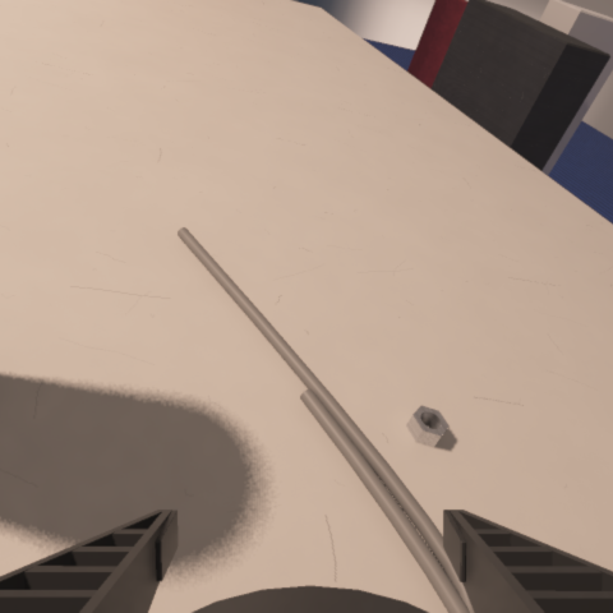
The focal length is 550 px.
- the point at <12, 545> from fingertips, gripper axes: 94 millimeters to the left, then 25 millimeters down, then 37 millimeters forward
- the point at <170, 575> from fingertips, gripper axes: 46 millimeters to the left, then 38 millimeters down, then 44 millimeters forward
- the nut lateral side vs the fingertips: right
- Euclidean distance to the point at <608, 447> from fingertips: 231 millimeters
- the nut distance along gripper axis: 133 millimeters
